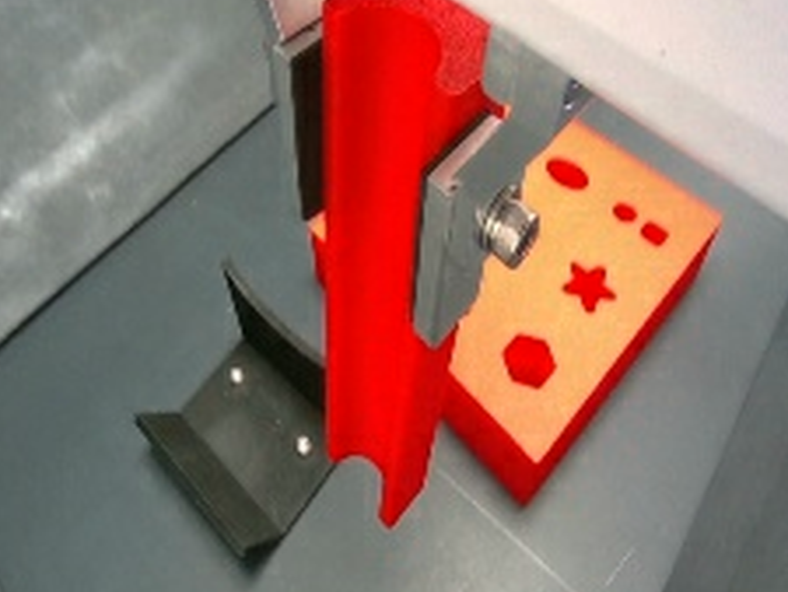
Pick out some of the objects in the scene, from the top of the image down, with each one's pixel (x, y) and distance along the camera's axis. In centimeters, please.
1. orange shape sorter block: [541, 345], 37.9 cm
2. black bracket: [246, 450], 41.0 cm

